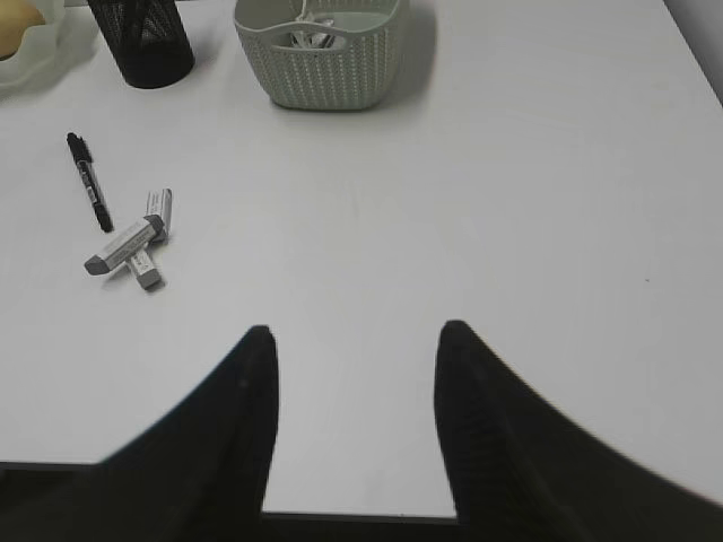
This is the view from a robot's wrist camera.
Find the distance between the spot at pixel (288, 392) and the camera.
The spot at pixel (288, 392) lies at roughly 14.1 inches from the camera.

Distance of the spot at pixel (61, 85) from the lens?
In this image, the depth of the spot at pixel (61, 85) is roughly 23.7 inches.

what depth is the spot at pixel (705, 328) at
From the viewpoint of this photo, the spot at pixel (705, 328) is 14.2 inches away.

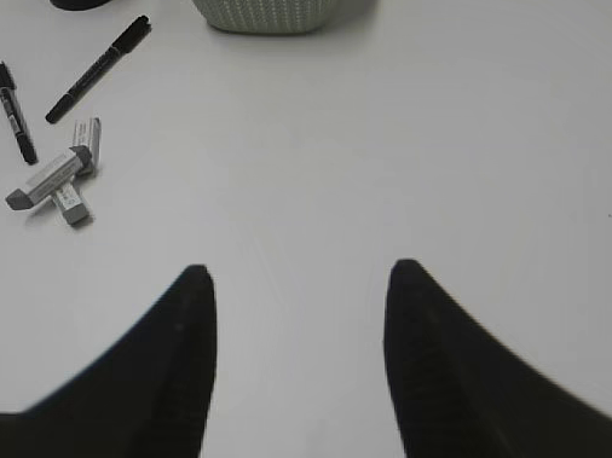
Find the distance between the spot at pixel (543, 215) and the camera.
The spot at pixel (543, 215) lies at roughly 15.8 inches from the camera.

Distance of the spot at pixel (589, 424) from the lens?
In this image, the depth of the spot at pixel (589, 424) is roughly 2.7 inches.

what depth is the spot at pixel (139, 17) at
From the viewpoint of this photo, the spot at pixel (139, 17) is 21.4 inches away.

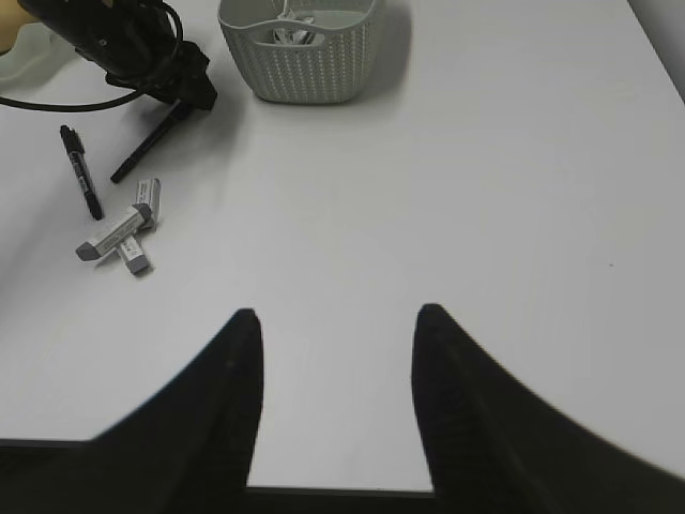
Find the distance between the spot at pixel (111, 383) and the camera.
The spot at pixel (111, 383) lies at roughly 14.5 inches from the camera.

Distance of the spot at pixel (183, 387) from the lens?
In this image, the depth of the spot at pixel (183, 387) is roughly 3.3 inches.

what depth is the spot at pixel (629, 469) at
From the viewpoint of this photo, the spot at pixel (629, 469) is 2.5 inches away.

